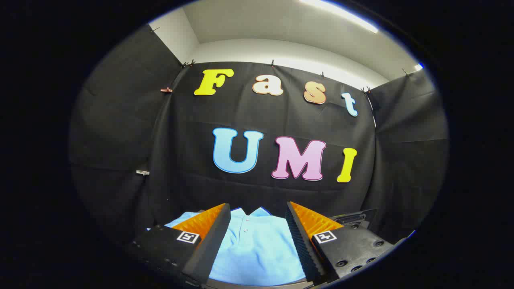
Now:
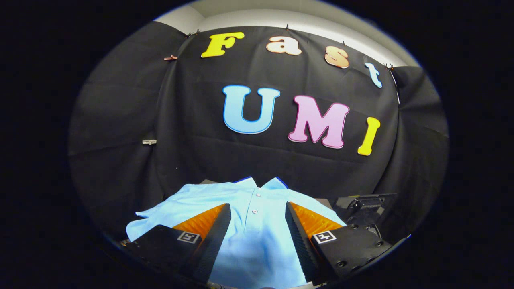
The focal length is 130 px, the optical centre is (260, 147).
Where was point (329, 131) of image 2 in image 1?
[308, 167]
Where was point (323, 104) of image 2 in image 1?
[301, 143]
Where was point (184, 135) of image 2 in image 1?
[175, 170]
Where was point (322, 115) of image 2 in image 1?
[301, 153]
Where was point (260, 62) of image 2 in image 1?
[246, 103]
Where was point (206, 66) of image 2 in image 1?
[198, 105]
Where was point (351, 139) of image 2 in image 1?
[329, 170]
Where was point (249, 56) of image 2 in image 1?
[237, 97]
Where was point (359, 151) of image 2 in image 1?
[338, 180]
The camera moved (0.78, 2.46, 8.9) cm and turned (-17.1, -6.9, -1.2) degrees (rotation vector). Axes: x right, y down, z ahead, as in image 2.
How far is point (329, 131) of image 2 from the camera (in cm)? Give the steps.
In image 1: (308, 167)
Lens distortion: too large to triangulate
Estimated depth ~ 67.8 cm
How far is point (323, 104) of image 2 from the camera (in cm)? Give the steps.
In image 1: (301, 143)
Lens distortion: too large to triangulate
Estimated depth ~ 65.0 cm
